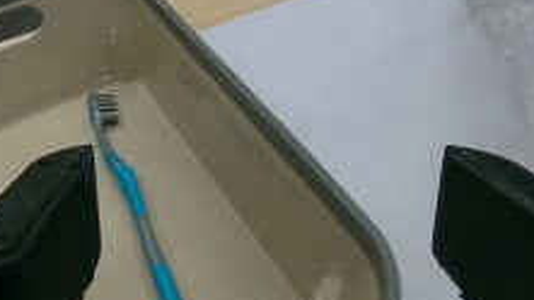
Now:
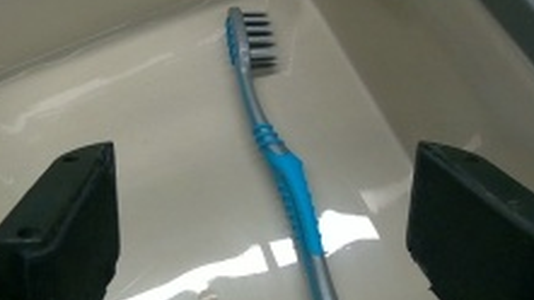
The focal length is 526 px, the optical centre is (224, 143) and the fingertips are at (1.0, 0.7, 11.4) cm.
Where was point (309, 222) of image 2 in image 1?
[137, 201]
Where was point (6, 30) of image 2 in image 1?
out of view
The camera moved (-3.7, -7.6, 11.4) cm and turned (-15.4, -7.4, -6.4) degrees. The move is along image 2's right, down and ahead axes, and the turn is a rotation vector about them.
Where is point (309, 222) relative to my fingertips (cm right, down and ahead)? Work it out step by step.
Same point in image 1: (137, 201)
Lens distortion: small
With the camera's turn undone = (137, 201) rotated by (15.4, 7.4, 6.4) degrees = (208, 53)
Shift in y = 53 − 222 = -169 px
Pixels from centre = 53 − 143 = -90 px
Depth = (focal length × move down − pixels from centre × move ahead) / shift = (526 × (-7.6) − (-90) × 11.4) / (-169) = (-3997.6 − (-1026)) / (-169) = -2971.6 / (-169) = 17.6 cm
Right of the camera = (x − centre x) × depth / focal length = (309 − 224) × 17.6 / 526 = 2.8 cm
Down from the camera = (y − centre y) × depth / focal length = (222 − 143) × 17.6 / 526 = 2.6 cm
From the fingertips = (right, down, depth) − fingertips = (2.8, 2.6, 17.6) − (1.0, 0.7, 11.4) = (1.8, 1.9, 6.2) cm
Would the fingertips close on that exact spot? no
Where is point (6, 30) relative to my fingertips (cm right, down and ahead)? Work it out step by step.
Same point in image 1: out of view, so can't triangulate
Estimated depth ≈ 20.7 cm
Right of the camera = (x − centre x) × depth / focal length = (6 − 224) × 20.7 / 526 = -8.6 cm
Down from the camera = (y − centre y) × depth / focal length = (30 − 143) × 20.7 / 526 = -4.4 cm
From the fingertips = (right, down, depth) − fingertips = (-8.6, -4.4, 20.7) − (1.0, 0.7, 11.4) = (-9.6, -5.1, 9.3) cm
Would the fingertips close on that exact spot? no
